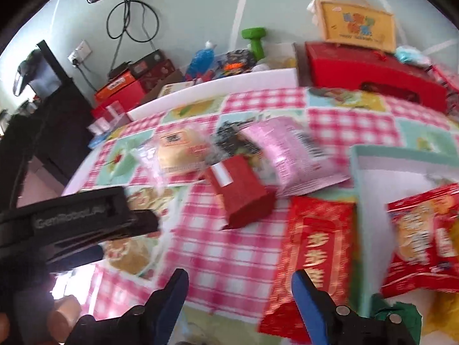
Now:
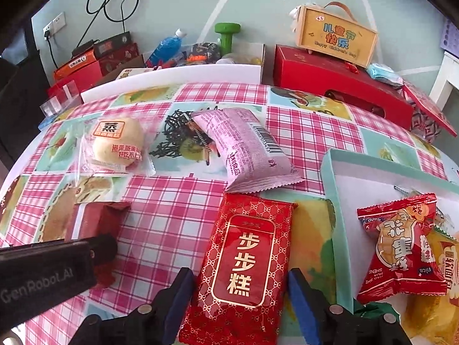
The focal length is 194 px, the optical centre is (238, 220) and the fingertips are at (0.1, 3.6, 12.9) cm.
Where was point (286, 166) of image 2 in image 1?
[330, 167]
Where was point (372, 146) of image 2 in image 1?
[409, 136]
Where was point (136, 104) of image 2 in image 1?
[186, 119]
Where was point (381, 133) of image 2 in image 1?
[417, 122]
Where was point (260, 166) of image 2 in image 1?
[307, 170]
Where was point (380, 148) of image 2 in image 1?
[417, 137]
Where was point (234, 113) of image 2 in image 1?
[278, 123]
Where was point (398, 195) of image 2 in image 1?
[430, 184]
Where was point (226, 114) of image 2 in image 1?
[271, 125]
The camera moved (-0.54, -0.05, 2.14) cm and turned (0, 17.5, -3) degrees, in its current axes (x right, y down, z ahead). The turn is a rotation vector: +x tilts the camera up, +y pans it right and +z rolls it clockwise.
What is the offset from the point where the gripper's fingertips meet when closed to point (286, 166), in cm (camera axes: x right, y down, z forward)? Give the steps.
Match in image 1: (330, 167)
Lens distortion: too large to triangulate
Estimated depth ≈ 14.1 cm
Right of the camera ≈ 3.7 cm
Down from the camera ≈ -4.1 cm
From the fingertips = (right, down, depth) - fingertips = (3.7, -4.1, 14.1) - (0.1, 3.6, 12.9) = (3.6, -7.7, 1.2) cm
Between the fingers? no
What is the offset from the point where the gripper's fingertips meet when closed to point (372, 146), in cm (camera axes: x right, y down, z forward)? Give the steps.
Match in image 1: (409, 136)
Lens distortion: too large to triangulate
Estimated depth ≈ 18.5 cm
Right of the camera ≈ 16.6 cm
Down from the camera ≈ -9.2 cm
From the fingertips = (right, down, depth) - fingertips = (16.6, -9.2, 18.5) - (0.1, 3.6, 12.9) = (16.5, -12.8, 5.6) cm
Between the fingers? no
